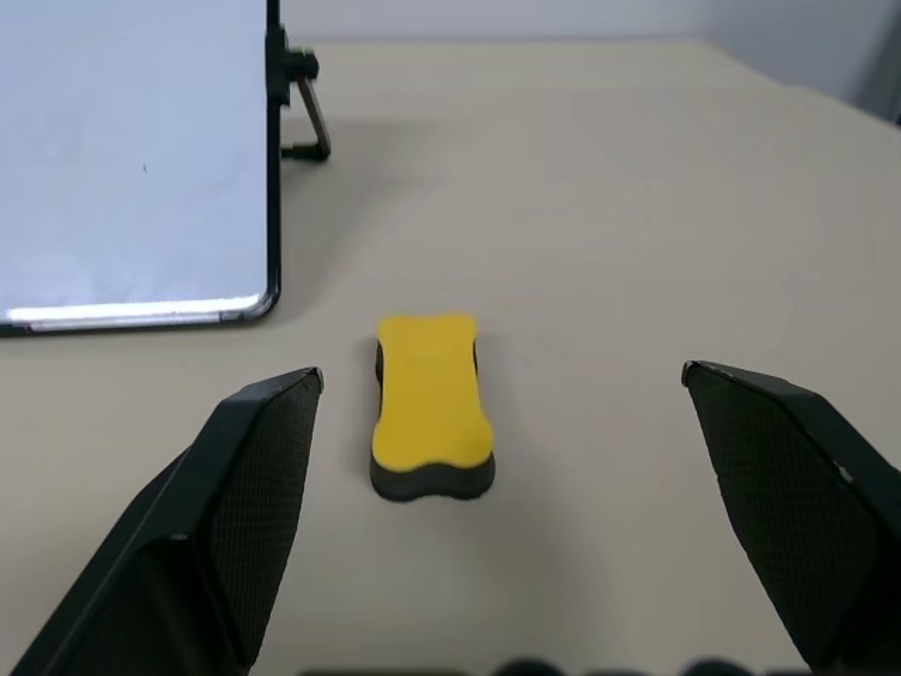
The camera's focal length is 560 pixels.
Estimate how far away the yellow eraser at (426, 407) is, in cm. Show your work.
True span ≈ 3.1 cm
Endpoints: (381, 409), (480, 406)
Span in pixels = sqrt((480 - 381)^2 + (409 - 406)^2) = 99 px
Depth = focal length * true span / span in pixels = 560 * 3.1 / 99 = 17.5 cm
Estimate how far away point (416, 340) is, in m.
0.20
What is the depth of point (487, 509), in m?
0.17
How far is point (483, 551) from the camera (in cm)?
15.8
